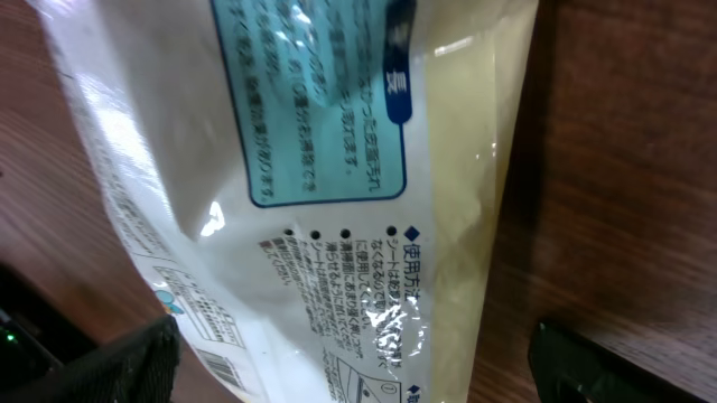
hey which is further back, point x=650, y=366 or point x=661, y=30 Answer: I think point x=650, y=366.
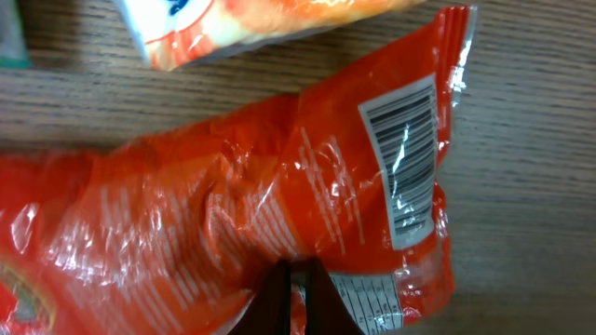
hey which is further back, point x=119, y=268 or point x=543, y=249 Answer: I think point x=543, y=249.
